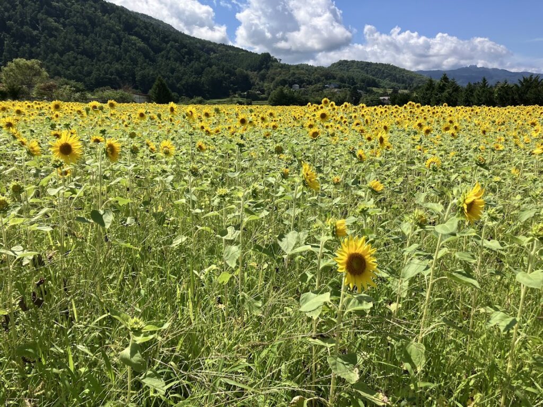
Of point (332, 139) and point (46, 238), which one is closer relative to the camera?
point (46, 238)

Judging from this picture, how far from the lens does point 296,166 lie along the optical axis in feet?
15.8

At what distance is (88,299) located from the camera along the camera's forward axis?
211 centimetres

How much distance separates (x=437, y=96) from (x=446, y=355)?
2625 cm

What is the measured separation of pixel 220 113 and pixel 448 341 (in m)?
7.43

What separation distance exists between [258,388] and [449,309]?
1427 mm

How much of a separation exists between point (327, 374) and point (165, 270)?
52.5 inches

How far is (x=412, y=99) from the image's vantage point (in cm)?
2628

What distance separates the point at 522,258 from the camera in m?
2.78

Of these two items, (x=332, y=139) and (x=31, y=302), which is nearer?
(x=31, y=302)

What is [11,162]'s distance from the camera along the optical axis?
3652 millimetres

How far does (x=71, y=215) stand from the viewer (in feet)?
9.42

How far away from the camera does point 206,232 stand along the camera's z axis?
3104 mm

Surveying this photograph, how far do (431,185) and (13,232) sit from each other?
155 inches

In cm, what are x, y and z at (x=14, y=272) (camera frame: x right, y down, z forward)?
(-161, 43, 215)

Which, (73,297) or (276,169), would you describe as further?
(276,169)

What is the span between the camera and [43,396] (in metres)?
1.44

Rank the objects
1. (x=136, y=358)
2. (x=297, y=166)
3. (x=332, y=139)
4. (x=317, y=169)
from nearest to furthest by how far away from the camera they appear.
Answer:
(x=136, y=358), (x=317, y=169), (x=297, y=166), (x=332, y=139)

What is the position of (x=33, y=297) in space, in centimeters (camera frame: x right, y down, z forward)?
(-139, 55, 200)

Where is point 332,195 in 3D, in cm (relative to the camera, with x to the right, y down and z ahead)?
(58, -8, 327)

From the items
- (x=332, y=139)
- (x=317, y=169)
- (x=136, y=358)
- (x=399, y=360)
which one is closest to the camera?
(x=136, y=358)

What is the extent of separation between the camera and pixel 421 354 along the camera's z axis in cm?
134

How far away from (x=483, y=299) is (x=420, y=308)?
511 millimetres
